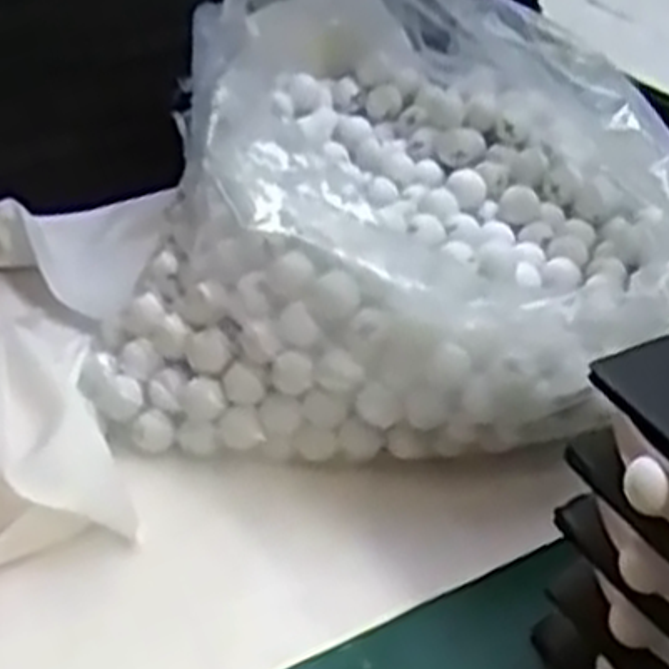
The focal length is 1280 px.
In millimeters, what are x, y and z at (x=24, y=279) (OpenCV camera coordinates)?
(-139, -24, 584)

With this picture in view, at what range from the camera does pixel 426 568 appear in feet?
1.438

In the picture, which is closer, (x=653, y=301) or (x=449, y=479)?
(x=653, y=301)

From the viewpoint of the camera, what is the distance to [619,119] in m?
0.466

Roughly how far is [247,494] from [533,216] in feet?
0.540

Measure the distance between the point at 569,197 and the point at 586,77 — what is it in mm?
57

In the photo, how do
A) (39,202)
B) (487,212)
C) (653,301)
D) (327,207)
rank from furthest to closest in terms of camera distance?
1. (39,202)
2. (487,212)
3. (327,207)
4. (653,301)

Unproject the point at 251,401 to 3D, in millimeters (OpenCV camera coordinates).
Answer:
(-30, 25, 469)

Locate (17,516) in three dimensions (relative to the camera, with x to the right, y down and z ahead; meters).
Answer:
(-0.104, 0.060, 0.425)

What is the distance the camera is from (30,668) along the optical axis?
0.394m

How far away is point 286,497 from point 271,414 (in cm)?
3.1

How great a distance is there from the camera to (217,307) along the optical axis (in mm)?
470

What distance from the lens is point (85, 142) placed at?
0.592 m

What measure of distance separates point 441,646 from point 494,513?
66mm

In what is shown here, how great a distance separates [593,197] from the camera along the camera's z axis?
0.529 m

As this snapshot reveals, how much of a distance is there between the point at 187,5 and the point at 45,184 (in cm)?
10.3

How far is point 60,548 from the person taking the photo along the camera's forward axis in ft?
1.429

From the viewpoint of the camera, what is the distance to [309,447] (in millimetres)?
470

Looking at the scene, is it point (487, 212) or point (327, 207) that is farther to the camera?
point (487, 212)

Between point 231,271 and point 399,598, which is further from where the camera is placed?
point 231,271

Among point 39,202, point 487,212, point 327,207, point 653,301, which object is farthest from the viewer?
point 39,202

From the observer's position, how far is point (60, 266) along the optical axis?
1.913 ft

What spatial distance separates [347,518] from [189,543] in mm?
58
